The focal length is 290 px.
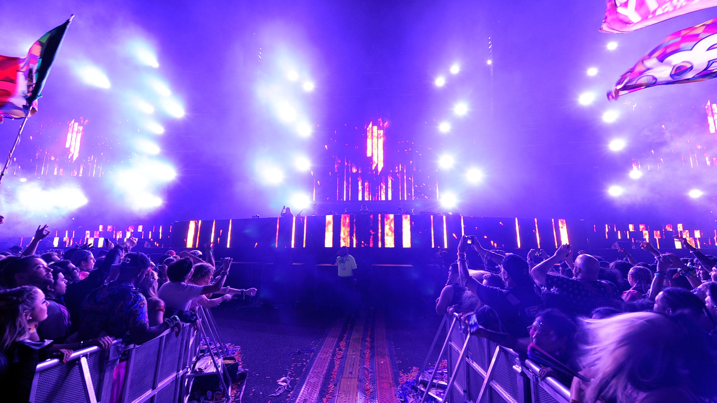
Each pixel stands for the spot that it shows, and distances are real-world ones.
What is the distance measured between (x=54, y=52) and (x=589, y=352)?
8.75 metres

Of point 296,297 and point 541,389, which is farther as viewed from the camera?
point 296,297

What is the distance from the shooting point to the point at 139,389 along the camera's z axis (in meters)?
2.93

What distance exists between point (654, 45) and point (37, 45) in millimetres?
24914

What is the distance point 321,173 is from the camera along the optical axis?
67.5 ft

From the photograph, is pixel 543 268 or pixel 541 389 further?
pixel 543 268

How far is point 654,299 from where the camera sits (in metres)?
3.56

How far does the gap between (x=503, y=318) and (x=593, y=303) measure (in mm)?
1145

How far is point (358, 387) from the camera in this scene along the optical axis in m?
4.75

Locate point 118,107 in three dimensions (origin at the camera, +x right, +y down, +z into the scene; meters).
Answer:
(-17.01, -6.65, 20.23)

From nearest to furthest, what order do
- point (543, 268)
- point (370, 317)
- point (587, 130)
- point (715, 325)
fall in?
point (715, 325) → point (543, 268) → point (370, 317) → point (587, 130)

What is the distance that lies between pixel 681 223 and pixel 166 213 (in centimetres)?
3337

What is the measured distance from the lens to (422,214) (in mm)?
13547

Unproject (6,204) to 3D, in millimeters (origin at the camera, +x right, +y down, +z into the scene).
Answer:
(-26644, 243, 21625)

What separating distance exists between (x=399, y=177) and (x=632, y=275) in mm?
15506

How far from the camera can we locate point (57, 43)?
540 centimetres

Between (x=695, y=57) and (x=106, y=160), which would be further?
(x=106, y=160)

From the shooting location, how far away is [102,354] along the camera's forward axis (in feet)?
8.29

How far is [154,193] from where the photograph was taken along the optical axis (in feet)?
72.4

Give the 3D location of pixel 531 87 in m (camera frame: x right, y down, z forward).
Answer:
(10.67, -7.03, 17.67)

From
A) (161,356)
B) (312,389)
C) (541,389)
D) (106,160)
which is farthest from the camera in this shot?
(106,160)

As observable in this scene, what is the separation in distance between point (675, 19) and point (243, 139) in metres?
25.7

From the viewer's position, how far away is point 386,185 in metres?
19.5
